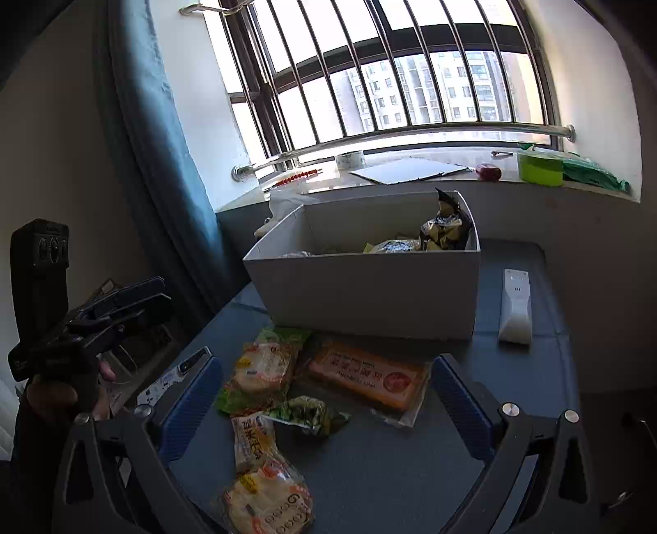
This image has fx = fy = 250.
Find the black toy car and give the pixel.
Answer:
There isn't a black toy car in this view.
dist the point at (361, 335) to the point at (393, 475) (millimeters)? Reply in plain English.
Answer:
The direct distance between the point at (361, 335) and the point at (393, 475) works out to 183 millimeters.
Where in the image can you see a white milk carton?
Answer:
I don't see any white milk carton in this image.
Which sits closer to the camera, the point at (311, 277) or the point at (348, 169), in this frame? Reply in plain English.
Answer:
When the point at (311, 277) and the point at (348, 169) are compared by distance to the camera, the closer is the point at (311, 277).
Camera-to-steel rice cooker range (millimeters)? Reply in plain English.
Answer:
I don't see any steel rice cooker in this image.
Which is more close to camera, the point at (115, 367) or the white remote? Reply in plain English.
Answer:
In this photo, of the point at (115, 367) and the white remote, the one closer to the camera is the white remote.
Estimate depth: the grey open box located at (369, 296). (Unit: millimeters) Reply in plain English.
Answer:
Along the camera's viewing axis, the grey open box located at (369, 296) is 274 millimeters out.
